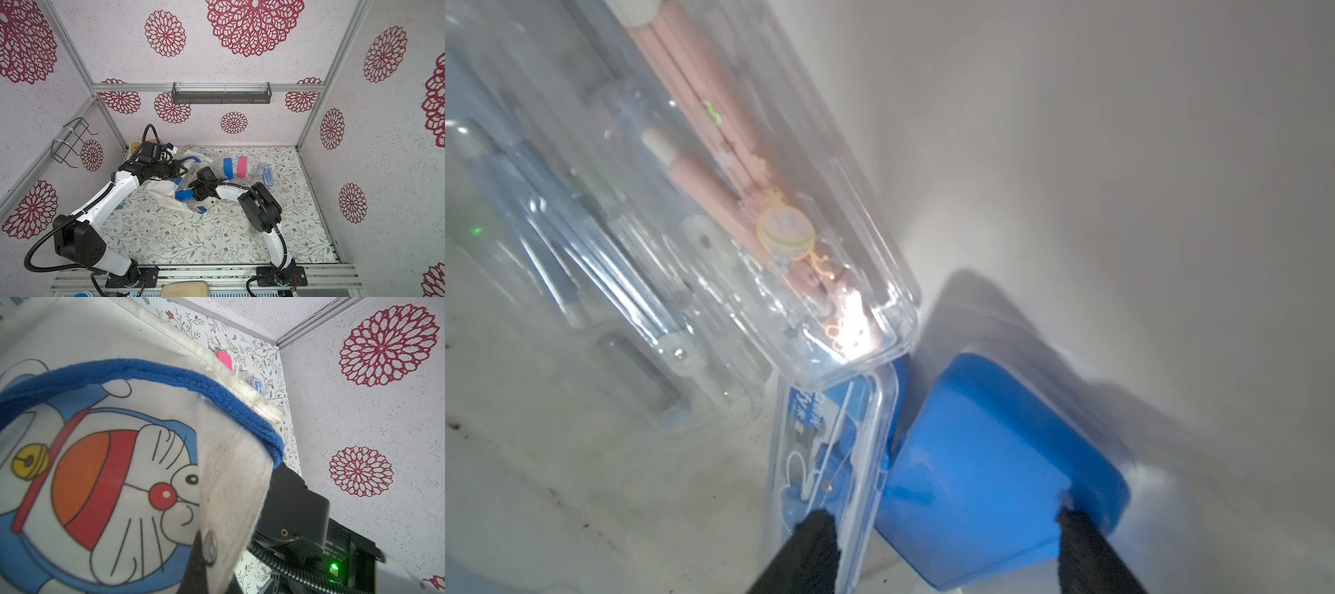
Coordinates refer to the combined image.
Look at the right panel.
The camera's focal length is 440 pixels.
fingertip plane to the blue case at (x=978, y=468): 0.017 m
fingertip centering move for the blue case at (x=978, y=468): right: 0.007 m; up: 0.002 m
